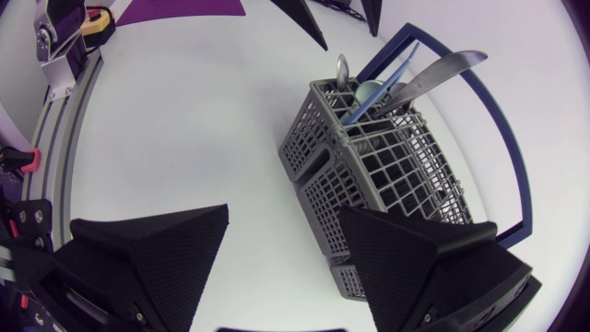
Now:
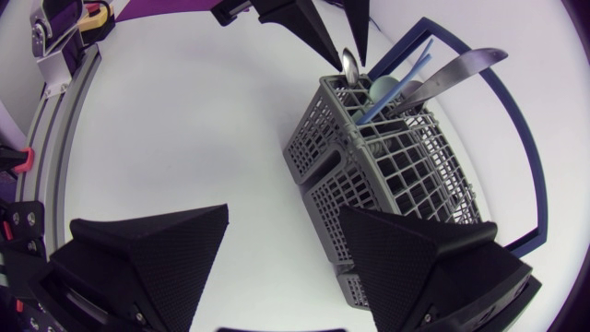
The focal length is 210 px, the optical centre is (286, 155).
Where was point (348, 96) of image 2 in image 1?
[336, 99]
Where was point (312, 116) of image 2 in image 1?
[304, 118]
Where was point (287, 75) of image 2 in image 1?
[282, 78]
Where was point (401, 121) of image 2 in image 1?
[387, 121]
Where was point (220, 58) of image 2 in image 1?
[218, 62]
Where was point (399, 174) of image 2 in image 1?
[383, 170]
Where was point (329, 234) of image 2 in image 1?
[322, 228]
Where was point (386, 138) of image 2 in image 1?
[372, 137]
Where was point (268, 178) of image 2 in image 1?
[264, 176]
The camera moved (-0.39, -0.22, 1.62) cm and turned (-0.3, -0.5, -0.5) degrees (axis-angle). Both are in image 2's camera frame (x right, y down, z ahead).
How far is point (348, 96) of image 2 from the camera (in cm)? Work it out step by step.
Match in image 1: (336, 99)
Lens distortion: small
Corrected for the turn = (336, 99) rotated by (0.3, 0.5, 0.5) degrees = (339, 98)
Disparity in x = 339 - 348 = -9 px, too small to triangulate
Depth: about 16.6 cm
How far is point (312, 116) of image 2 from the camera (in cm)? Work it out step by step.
Match in image 1: (304, 118)
Lens distortion: small
Corrected for the turn = (304, 118) rotated by (0.3, 0.5, 0.5) degrees = (306, 117)
Disparity in x = 306 - 312 = -6 px, too small to triangulate
Depth: about 18.9 cm
